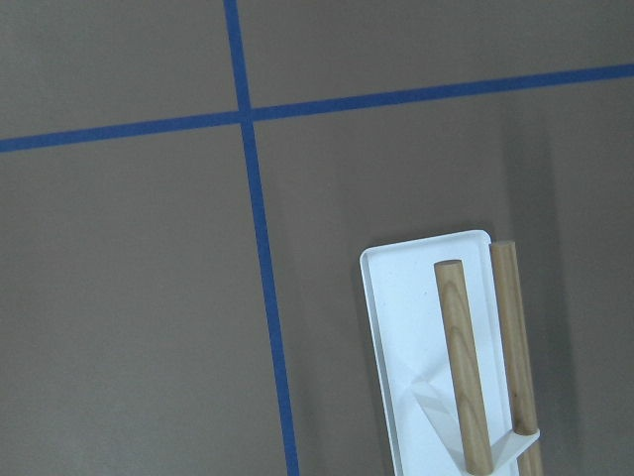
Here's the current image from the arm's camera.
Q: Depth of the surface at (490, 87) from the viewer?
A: approx. 36.4 cm
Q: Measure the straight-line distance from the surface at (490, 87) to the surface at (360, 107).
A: approx. 10.4 cm
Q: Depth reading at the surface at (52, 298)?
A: approx. 37.1 cm
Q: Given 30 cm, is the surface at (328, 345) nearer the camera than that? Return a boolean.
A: false
